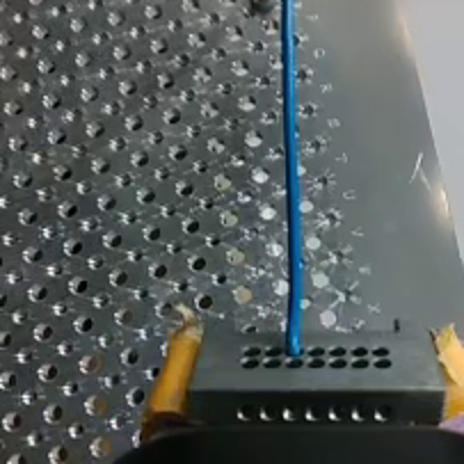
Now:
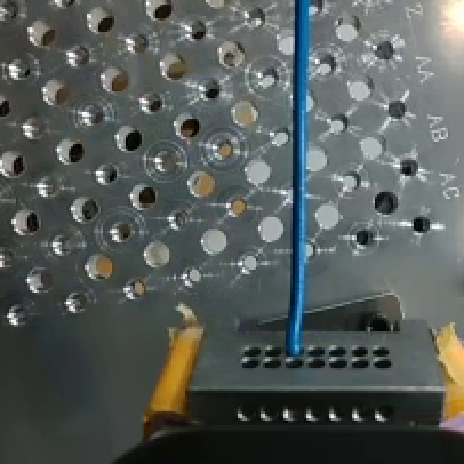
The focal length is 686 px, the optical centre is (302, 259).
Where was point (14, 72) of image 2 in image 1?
[114, 422]
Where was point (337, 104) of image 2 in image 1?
hidden
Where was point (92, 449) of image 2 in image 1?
out of view
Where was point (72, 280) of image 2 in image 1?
out of view
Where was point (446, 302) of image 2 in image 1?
out of view
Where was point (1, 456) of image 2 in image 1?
out of view
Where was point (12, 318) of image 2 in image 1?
out of view
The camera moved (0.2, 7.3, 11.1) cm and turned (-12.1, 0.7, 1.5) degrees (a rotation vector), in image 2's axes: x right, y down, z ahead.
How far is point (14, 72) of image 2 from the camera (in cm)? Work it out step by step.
Match in image 1: (114, 422)
Lens distortion: small
With the camera's turn undone = (114, 422) rotated by (12.1, -0.7, -1.5) degrees = (113, 279)
Shift in y = 279 − 72 = 207 px
Pixels from centre = 279 − 259 = 20 px
Depth = (focal length × move down − pixels from centre × move ahead) / shift = (686 × 7.3 − 20 × 11.1) / 207 = (5007.8 − 222) / 207 = 4785.8 / 207 = 23.1 cm
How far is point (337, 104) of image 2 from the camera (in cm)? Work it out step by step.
Match in image 1: hidden, so can't triangulate
Depth ≈ 23.2 cm
